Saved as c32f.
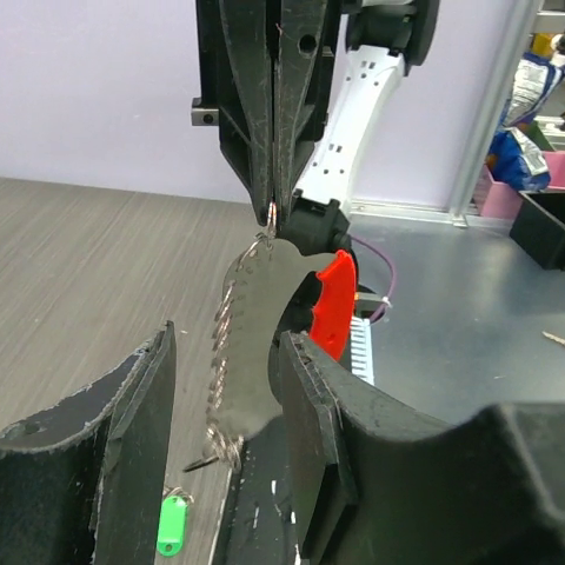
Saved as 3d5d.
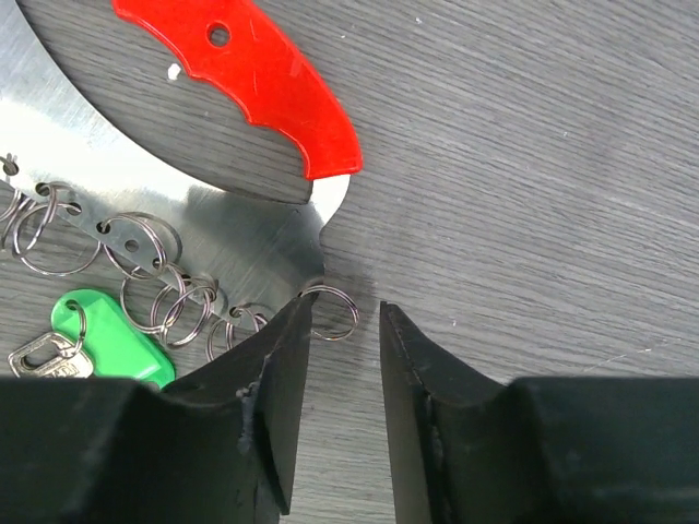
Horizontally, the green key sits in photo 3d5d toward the left.
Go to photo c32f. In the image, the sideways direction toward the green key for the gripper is left.
